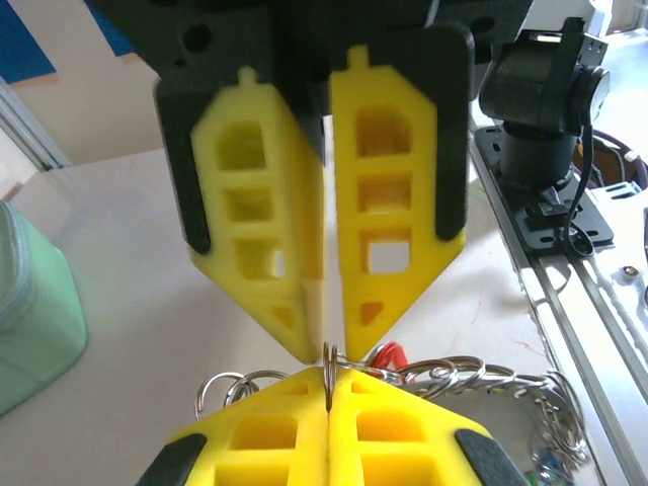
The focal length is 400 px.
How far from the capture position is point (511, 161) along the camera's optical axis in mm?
369

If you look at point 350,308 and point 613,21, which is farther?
point 613,21

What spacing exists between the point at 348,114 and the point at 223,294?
33.9cm

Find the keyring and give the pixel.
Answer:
(476, 380)

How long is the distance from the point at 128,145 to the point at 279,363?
610 millimetres

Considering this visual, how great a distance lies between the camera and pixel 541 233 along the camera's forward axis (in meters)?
0.343

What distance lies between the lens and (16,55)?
0.636 meters

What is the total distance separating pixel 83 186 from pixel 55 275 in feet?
0.880

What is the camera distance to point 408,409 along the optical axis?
0.235 ft

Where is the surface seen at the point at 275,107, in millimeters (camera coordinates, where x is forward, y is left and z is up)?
(77, 9, 26)

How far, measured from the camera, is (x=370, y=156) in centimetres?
7.9

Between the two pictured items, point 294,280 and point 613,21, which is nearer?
point 294,280

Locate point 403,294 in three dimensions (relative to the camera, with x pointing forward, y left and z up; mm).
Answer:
(83, -16, -11)

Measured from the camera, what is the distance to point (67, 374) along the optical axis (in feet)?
1.193

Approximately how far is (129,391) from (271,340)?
0.128 m

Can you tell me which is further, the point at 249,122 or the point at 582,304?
the point at 582,304

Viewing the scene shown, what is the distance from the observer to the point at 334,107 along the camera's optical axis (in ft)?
0.246

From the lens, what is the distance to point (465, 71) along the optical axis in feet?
0.231
